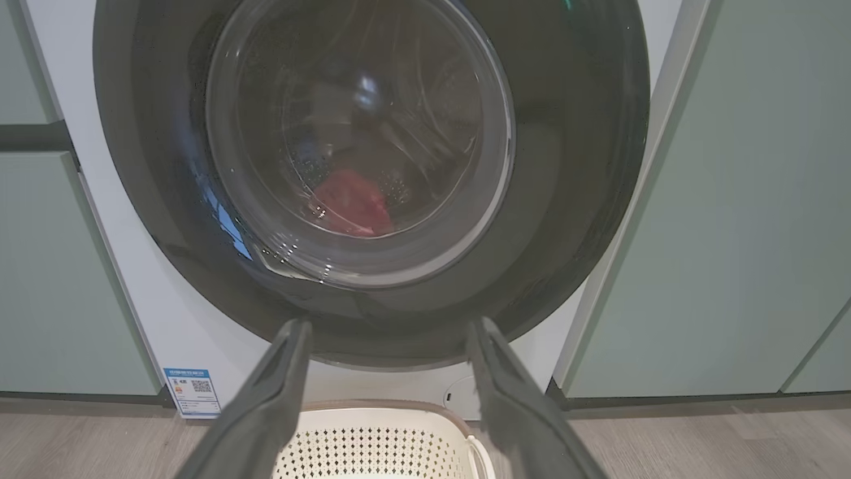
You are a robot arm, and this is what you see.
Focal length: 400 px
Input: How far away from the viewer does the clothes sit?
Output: 47.8 centimetres.
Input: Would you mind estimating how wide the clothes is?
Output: 6.2 centimetres.
